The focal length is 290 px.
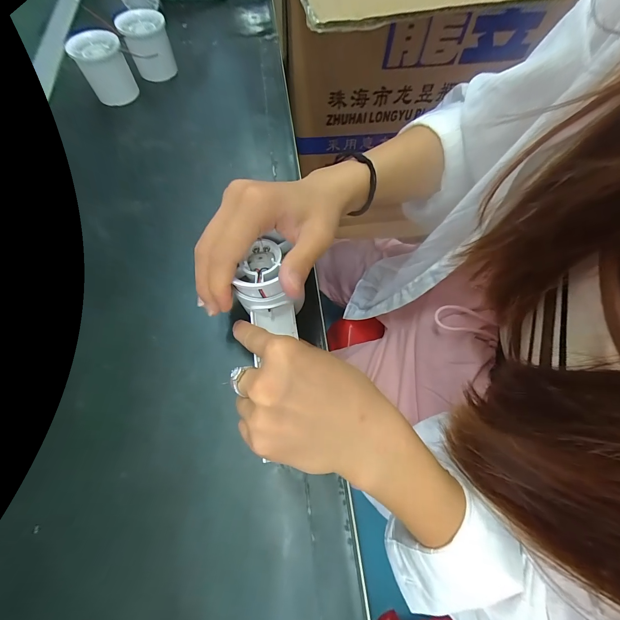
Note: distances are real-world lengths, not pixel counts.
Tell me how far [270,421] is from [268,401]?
0.46 inches

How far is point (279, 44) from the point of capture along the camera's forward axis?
40.9cm

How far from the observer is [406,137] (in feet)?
0.849

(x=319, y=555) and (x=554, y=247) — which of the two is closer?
(x=554, y=247)

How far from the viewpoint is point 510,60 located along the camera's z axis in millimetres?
439

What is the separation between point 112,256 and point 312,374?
0.782 feet

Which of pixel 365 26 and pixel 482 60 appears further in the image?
pixel 482 60

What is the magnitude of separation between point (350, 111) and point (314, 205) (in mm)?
392

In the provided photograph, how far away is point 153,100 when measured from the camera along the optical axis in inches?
14.98

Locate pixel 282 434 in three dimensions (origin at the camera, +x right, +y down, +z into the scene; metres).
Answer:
(-0.015, 0.068, 0.157)

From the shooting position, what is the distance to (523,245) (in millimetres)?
185

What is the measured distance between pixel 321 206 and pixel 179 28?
1.559 feet

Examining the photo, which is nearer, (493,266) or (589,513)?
(589,513)

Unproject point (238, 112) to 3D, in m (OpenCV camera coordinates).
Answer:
(-0.091, -0.252, 0.369)

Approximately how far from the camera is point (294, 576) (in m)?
0.186

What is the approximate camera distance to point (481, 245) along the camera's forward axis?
0.226 meters

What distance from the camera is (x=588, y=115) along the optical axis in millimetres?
148

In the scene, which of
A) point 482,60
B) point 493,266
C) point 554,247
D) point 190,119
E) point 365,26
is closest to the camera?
point 554,247

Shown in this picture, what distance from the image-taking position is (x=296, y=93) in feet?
1.481

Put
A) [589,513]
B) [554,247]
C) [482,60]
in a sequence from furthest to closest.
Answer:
[482,60], [554,247], [589,513]

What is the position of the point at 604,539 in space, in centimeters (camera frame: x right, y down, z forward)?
(10.8, 8.5, 10.6)

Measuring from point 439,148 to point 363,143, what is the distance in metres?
0.325

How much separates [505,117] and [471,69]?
12.74 inches
